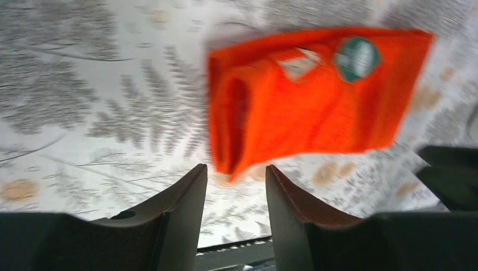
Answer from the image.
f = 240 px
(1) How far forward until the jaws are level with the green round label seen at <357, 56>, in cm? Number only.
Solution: 11.0
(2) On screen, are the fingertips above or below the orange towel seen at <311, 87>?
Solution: below
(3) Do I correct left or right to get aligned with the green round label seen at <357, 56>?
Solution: right
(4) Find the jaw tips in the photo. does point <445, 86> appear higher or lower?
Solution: higher
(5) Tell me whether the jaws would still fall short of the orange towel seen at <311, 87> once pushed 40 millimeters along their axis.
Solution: yes
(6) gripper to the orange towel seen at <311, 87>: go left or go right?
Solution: right
